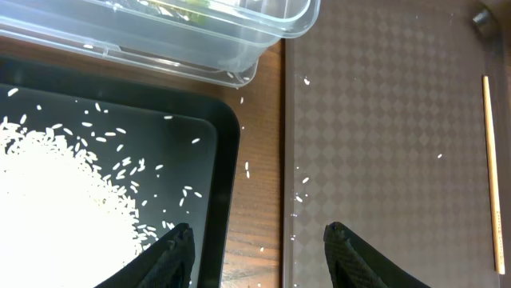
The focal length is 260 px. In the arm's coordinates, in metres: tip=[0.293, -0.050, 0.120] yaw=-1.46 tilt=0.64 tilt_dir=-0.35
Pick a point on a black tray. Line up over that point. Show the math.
Black tray: pixel (61, 89)
Where the gripper would land: (207, 200)
Gap right in the picture ≈ -0.109 m
Gap up in the picture ≈ 0.082 m
Picture right, in the arm's axes = (cos(yaw), sin(yaw)) = (cos(-1.46), sin(-1.46)) = (0.111, -0.994)
Picture up, in the arm's axes = (-sin(yaw), cos(yaw)) = (0.994, 0.111)
Move = gap right × picture right + gap up × picture up = -0.109 × (0.111, -0.994) + 0.082 × (0.994, 0.111) = (0.069, 0.117) m
New position = tip + move = (0.293, -0.050) + (0.069, 0.117) = (0.362, 0.067) m
Length of the move = √(0.069² + 0.117²) = 0.136 m
Lined up before moving (within 0.02 m)? 0.136 ≥ 0.02, so no
